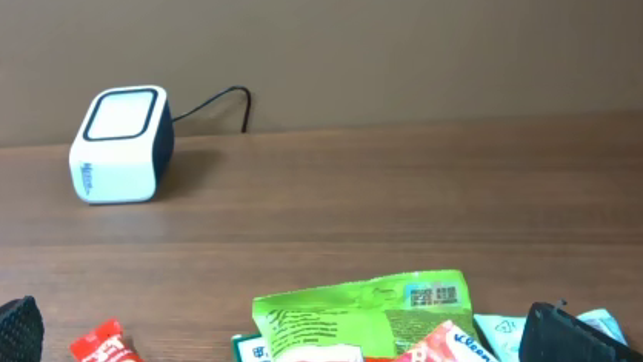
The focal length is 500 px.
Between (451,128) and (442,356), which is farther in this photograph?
(451,128)

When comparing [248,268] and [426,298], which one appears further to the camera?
[248,268]

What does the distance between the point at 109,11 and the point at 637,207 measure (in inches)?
22.90

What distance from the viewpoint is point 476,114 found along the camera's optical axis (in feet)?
2.04

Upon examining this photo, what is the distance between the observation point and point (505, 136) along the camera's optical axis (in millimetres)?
576

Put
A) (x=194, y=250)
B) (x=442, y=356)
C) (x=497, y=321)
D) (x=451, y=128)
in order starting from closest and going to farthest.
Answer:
1. (x=442, y=356)
2. (x=497, y=321)
3. (x=194, y=250)
4. (x=451, y=128)

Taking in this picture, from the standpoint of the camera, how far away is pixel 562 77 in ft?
1.95

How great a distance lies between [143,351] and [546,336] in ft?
1.00

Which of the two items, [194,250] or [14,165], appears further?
[14,165]

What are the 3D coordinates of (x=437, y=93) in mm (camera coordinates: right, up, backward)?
(139, 107, -610)

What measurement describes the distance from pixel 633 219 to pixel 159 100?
457mm

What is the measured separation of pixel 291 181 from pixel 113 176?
18.3 cm

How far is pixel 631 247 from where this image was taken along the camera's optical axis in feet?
1.31

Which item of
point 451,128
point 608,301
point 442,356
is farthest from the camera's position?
point 451,128

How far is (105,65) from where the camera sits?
608mm

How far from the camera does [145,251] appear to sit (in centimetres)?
43.4

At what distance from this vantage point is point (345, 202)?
48.1 cm

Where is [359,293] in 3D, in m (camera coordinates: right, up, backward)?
(0.022, -0.068, -0.314)

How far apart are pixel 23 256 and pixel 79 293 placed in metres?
0.09

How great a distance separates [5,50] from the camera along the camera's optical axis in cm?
60.0

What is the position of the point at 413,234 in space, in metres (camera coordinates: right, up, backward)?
(0.075, -0.044, -0.429)

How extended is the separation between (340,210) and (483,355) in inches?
8.89

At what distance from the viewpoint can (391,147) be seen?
57.4cm
